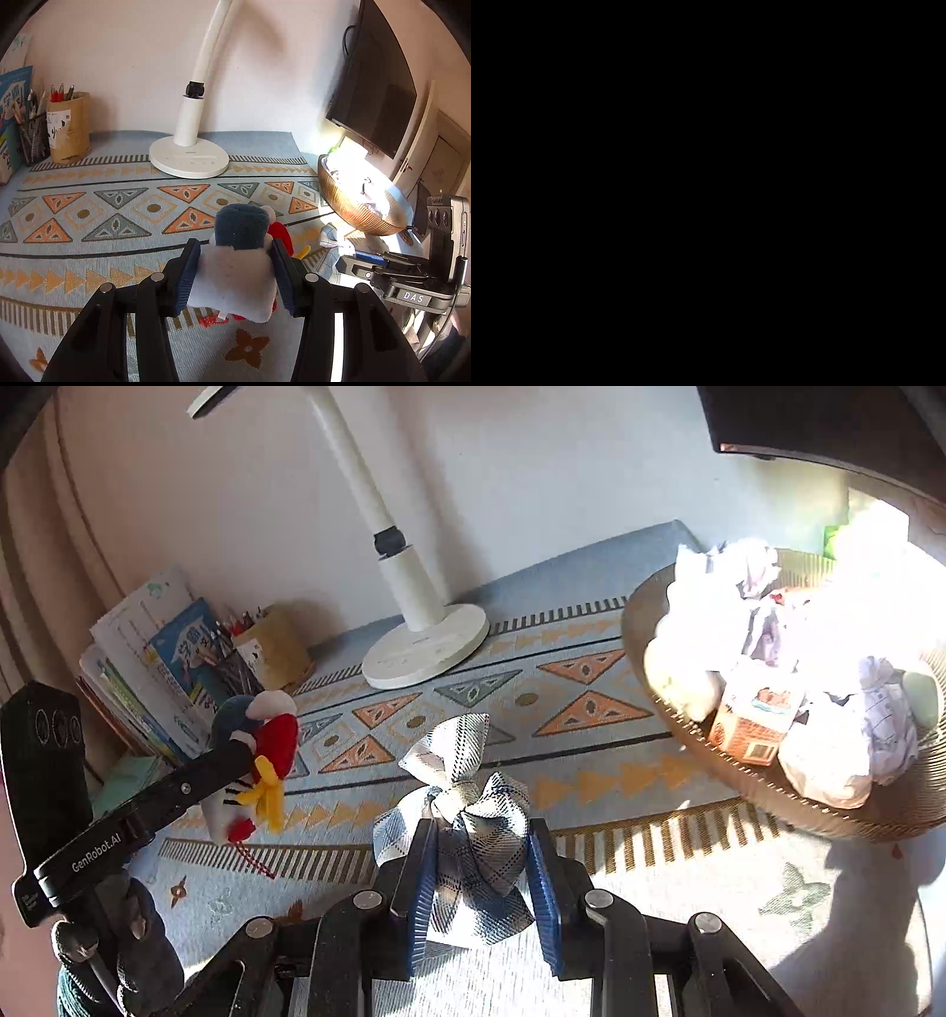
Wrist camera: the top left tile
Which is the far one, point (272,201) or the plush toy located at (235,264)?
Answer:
Point (272,201)
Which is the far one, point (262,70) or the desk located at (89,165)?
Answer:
Point (262,70)
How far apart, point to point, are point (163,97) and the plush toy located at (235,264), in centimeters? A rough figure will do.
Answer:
37 centimeters
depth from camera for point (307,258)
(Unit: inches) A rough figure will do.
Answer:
9 inches
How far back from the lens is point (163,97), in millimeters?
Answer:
325 millimeters
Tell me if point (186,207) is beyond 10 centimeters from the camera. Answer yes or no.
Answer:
Yes
